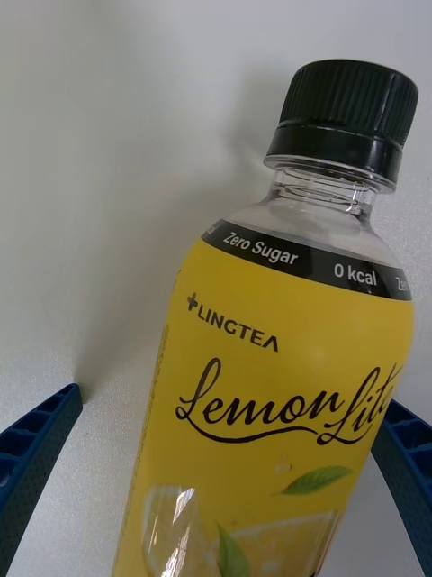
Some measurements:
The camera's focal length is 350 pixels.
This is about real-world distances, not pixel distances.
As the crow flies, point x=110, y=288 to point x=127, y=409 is 48 mm.
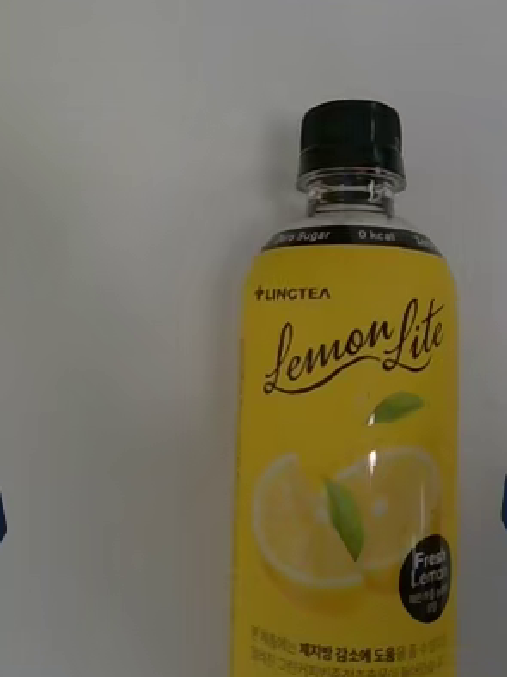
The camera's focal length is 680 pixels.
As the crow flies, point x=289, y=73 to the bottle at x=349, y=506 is 152 mm.
